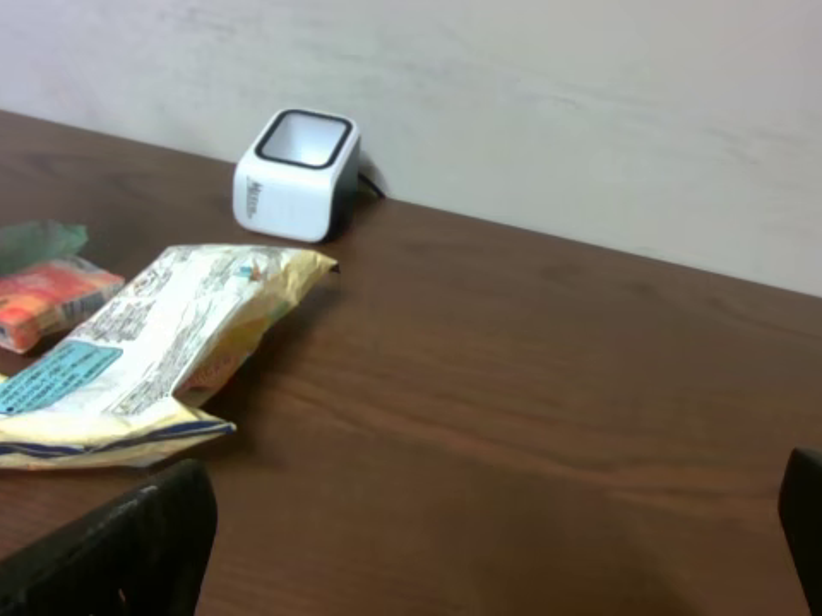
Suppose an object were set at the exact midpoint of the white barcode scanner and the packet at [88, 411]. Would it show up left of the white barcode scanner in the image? Yes.
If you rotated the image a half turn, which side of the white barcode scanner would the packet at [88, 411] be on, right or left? Right.
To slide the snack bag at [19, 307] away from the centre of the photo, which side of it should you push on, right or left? Right.
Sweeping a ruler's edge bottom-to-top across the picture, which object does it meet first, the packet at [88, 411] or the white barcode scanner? The packet.
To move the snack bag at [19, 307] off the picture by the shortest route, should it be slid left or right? Left.
